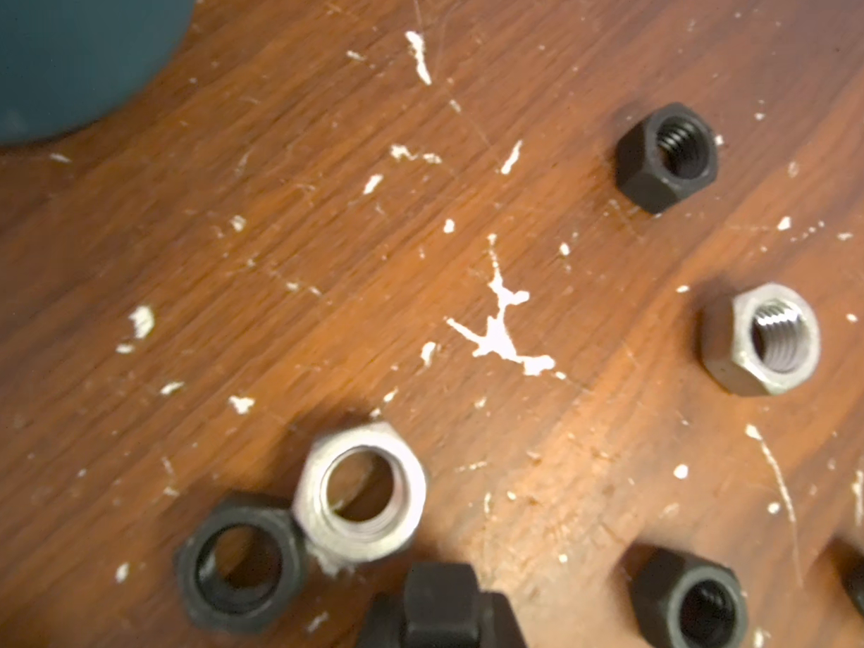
1. If y counts upward from the bottom of the image, does max(y of the black nut @ (667,148), y of the silver nut @ (761,327)) equal the y of the black nut @ (667,148)?
yes
2. Using the usual image convention with the origin at the top-left corner, which has a greater row index: the silver nut @ (761,327) or the black nut @ (667,148)?
the silver nut
3. Would a person facing the camera need to reach to their right to get the black nut @ (667,148)?
no
4. Before grasping, the arm should get the black nut @ (667,148) into the image centre. Should the camera yaw right or left?
right
